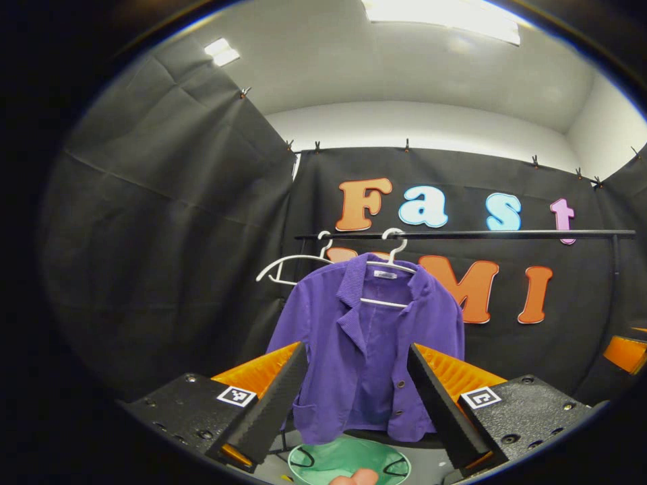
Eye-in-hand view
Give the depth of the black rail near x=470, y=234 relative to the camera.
347 mm
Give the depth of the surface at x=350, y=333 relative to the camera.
419 mm
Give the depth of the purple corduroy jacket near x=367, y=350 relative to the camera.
451 mm
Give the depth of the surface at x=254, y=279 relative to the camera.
1014 mm
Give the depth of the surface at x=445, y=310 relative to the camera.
430 mm
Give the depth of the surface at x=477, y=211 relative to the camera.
781 mm
